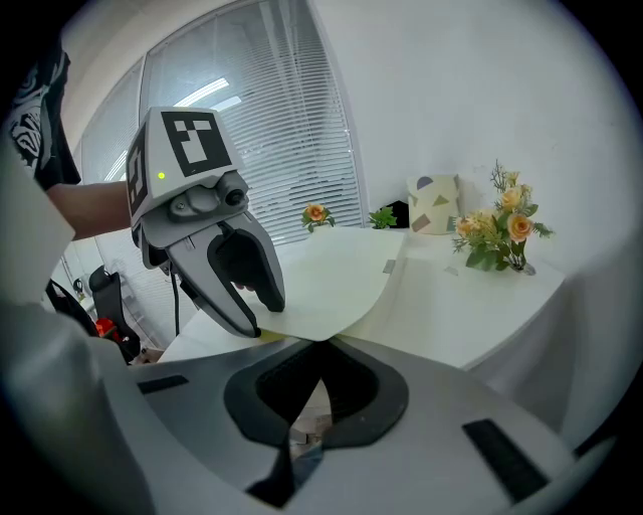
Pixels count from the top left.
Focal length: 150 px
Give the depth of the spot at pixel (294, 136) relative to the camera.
532 millimetres
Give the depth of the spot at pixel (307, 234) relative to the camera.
677 millimetres
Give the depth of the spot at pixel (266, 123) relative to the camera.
498 millimetres
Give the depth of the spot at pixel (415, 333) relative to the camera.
153 millimetres
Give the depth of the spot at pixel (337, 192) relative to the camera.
624 millimetres
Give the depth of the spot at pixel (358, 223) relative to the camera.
671 millimetres
